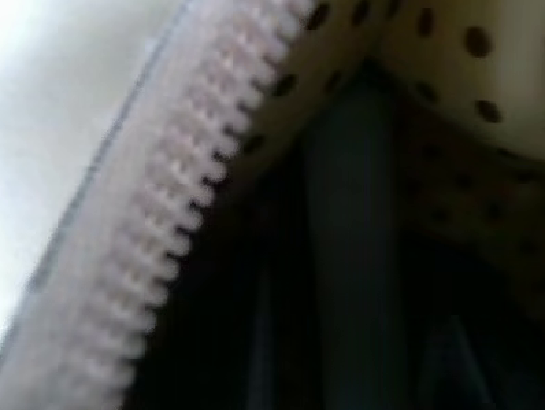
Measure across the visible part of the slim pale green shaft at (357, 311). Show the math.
Physical size ≈ 1.2 cm
Edges: (320, 314), (402, 308)
Size in the image = √((402 − 320)² + (314 − 308)²) = 82 px
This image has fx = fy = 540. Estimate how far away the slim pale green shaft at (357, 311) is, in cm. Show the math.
Distance from the camera = focal length × physical size / size in the image = 540 × 1.2 / 82 = 7.9 cm
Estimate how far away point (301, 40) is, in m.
0.056
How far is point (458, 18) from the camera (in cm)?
6.3
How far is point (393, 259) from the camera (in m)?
0.081
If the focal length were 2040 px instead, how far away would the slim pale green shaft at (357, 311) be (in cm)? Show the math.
Distance from the camera = focal length × physical size / size in the image = 2040 × 1.2 / 82 = 29.9 cm
